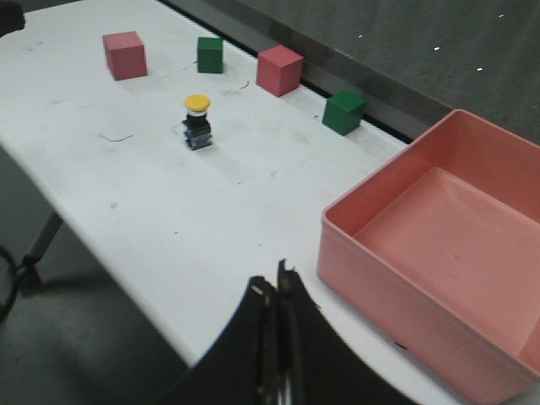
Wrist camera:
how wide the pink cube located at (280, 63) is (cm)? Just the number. 8.0
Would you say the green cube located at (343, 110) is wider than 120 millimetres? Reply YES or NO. NO
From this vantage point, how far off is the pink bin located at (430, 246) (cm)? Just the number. 53.7
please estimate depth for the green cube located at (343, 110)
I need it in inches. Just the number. 26.2
